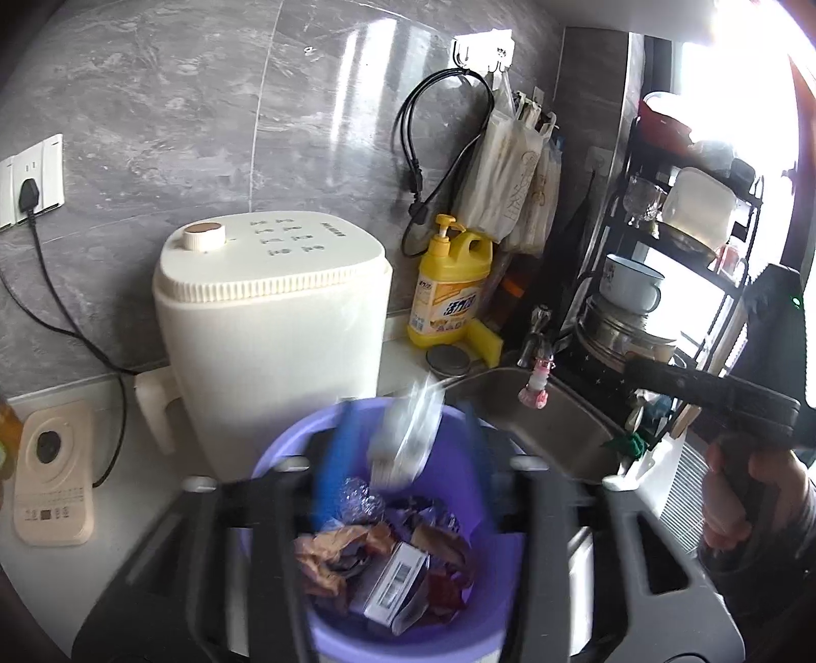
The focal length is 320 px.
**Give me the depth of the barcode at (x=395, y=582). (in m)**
Roughly 0.157 m from the viewpoint.

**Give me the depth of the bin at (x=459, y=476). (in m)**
Roughly 0.241 m from the viewpoint.

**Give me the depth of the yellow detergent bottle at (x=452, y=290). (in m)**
Roughly 0.518 m from the viewpoint.

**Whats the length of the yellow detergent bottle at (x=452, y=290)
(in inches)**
About 8.7 in.

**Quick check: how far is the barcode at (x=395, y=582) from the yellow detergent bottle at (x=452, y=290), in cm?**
They're about 43.6 cm apart.

